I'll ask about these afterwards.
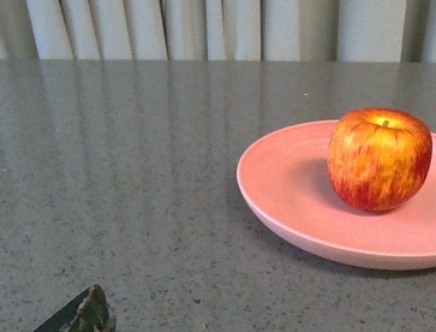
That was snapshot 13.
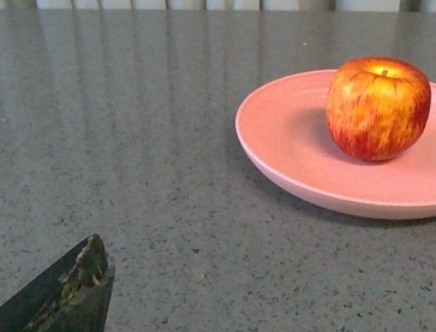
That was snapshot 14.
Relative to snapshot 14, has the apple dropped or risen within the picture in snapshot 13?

dropped

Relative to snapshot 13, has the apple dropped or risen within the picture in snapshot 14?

risen

